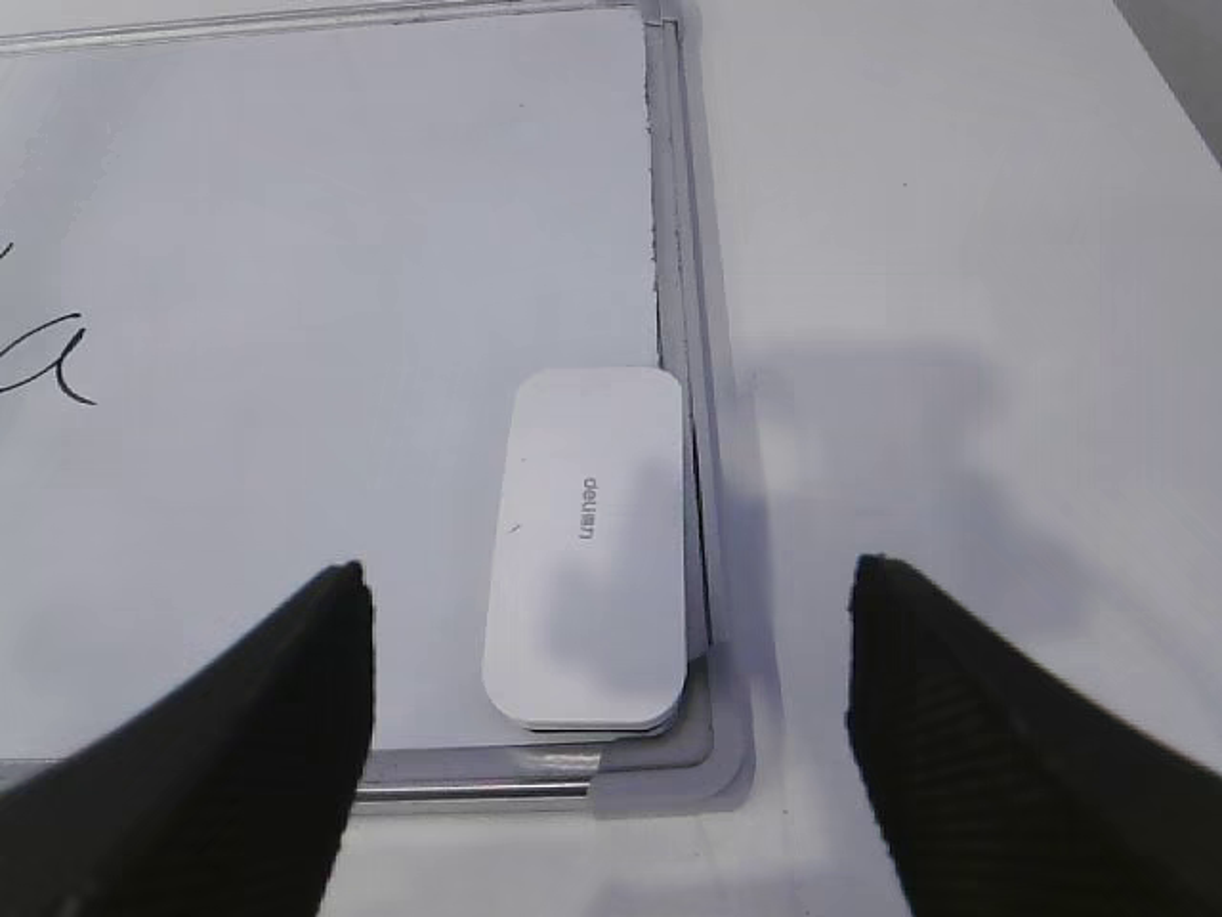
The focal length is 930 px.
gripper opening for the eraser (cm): 6
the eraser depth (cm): 30
